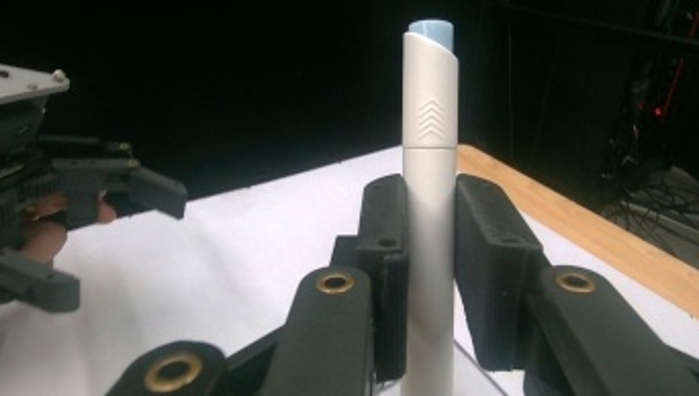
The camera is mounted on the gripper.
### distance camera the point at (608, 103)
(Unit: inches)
Maybe 58.4 inches.

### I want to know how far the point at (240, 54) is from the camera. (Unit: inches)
Looks like 30.2 inches.

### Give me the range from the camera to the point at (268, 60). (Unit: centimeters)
Maybe 80.1 centimeters.

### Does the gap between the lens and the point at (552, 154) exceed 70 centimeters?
Yep.

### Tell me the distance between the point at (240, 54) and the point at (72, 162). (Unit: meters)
0.523 meters or so.

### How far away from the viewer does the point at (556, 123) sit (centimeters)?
Maybe 160.4 centimeters.

